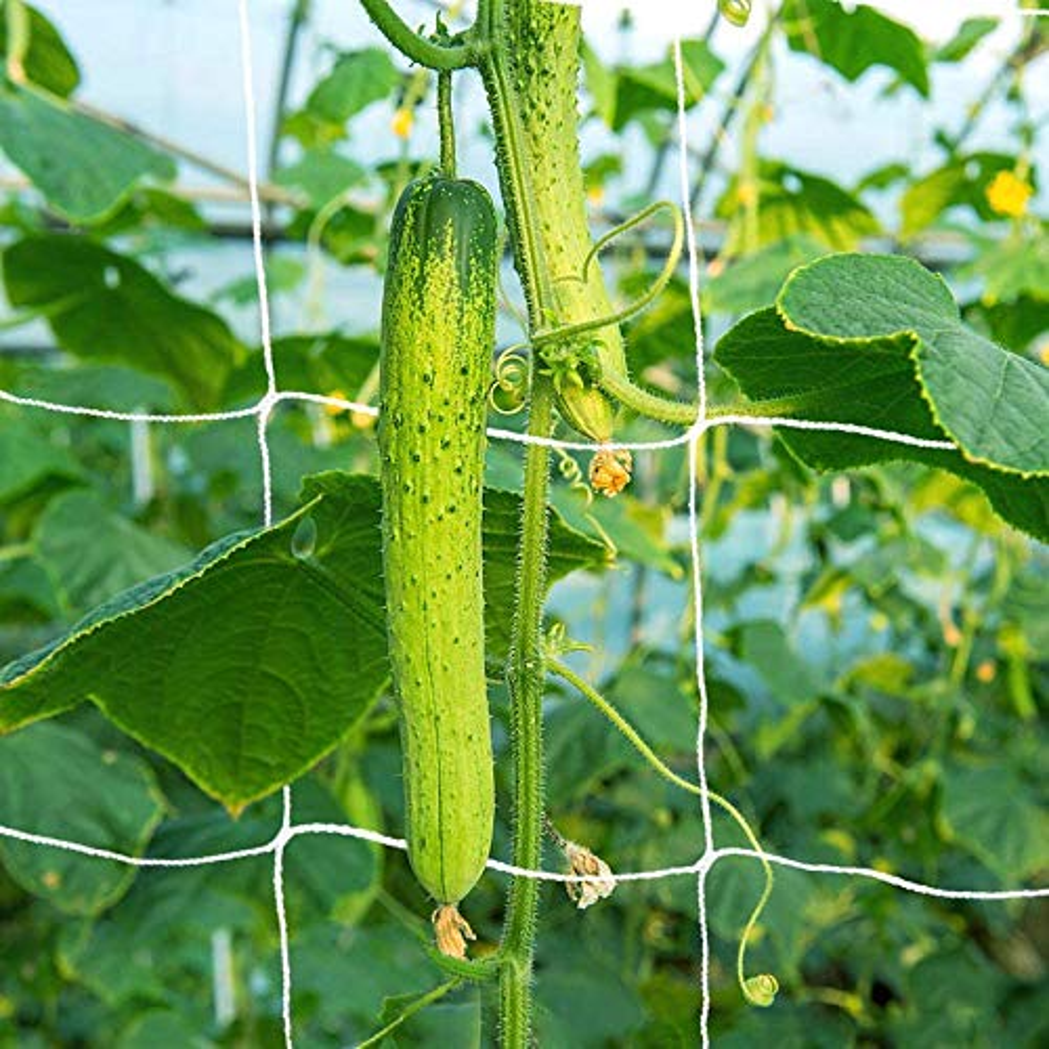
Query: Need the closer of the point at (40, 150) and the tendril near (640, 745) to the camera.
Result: the tendril near (640, 745)
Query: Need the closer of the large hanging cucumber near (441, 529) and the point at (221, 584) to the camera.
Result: the large hanging cucumber near (441, 529)
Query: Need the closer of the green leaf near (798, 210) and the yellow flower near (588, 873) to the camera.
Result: the yellow flower
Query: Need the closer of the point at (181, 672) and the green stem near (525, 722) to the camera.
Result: the green stem near (525, 722)
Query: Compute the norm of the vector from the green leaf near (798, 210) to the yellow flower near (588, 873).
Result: 35.2 inches
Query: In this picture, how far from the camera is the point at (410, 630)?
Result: 32.5 inches
